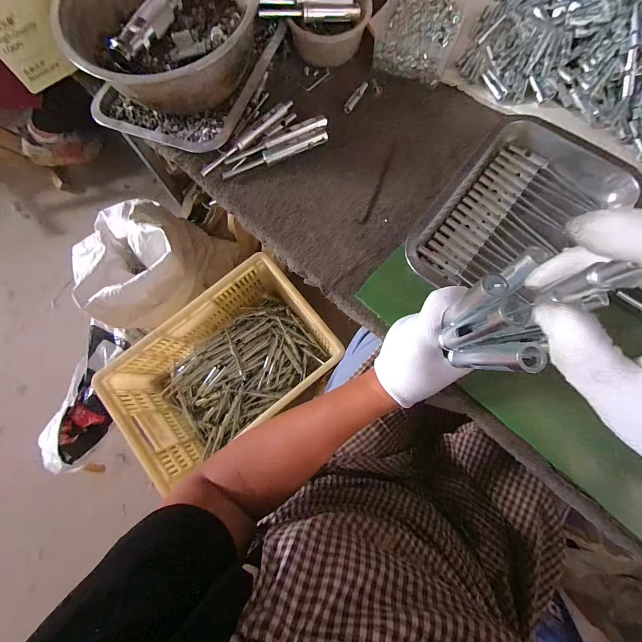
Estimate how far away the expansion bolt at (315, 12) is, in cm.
39.8
